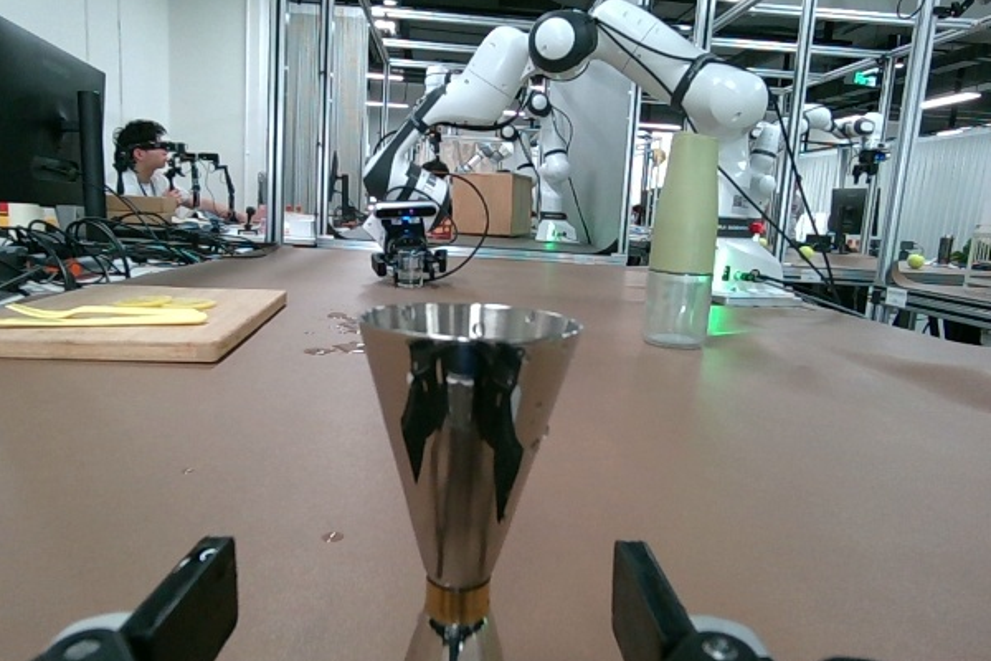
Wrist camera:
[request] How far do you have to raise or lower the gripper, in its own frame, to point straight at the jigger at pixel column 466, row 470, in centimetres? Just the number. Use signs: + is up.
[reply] 3.3
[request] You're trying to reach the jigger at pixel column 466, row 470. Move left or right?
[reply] right
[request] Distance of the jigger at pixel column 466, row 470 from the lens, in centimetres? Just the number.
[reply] 12.9
